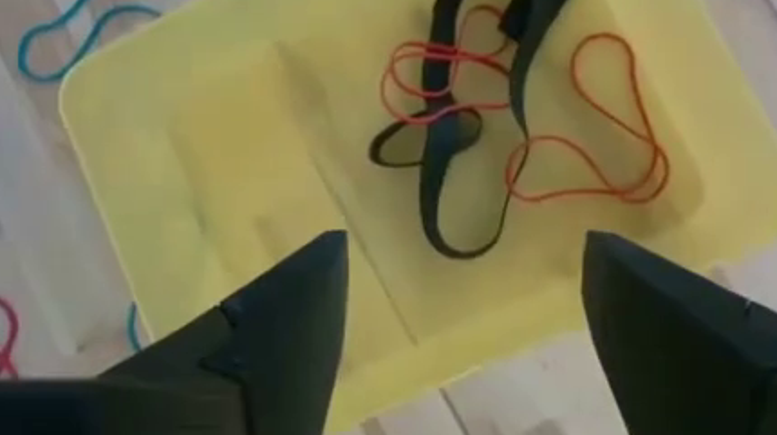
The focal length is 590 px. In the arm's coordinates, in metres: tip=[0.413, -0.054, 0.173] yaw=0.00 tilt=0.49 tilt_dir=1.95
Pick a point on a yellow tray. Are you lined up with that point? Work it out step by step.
Yellow tray: pixel (224, 112)
Going straight down, the gripper lands at: (514, 235)
Offset right in the picture ≈ -0.149 m
Offset up in the picture ≈ 0.063 m
Picture right, in the arm's axes = (cos(yaw), sin(yaw)) = (cos(0.00), sin(0.00)) = (1.000, 0.000)
Picture up, in the arm's axes = (-sin(yaw), cos(yaw)) = (0.000, 1.000)
Move = offset right × picture right + offset up × picture up = -0.149 × (1.000, 0.000) + 0.063 × (0.000, 1.000) = (-0.149, 0.063) m
Goal = tip + move = (0.413, -0.054) + (-0.149, 0.063) = (0.264, 0.009) m
Length of the move = √((-0.149)² + 0.063²) = 0.162 m
Lined up (within 0.02 m)? 0.162 ≥ 0.02, so no
